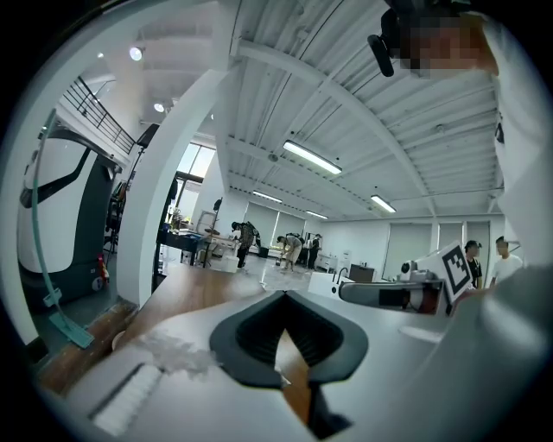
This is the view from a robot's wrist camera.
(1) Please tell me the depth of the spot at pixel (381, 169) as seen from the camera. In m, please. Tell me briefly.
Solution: Looks like 2.12 m.
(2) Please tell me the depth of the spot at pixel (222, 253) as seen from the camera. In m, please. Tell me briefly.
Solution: Looks like 4.36 m.
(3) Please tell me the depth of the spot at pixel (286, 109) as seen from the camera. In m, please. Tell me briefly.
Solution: Looks like 1.55 m.
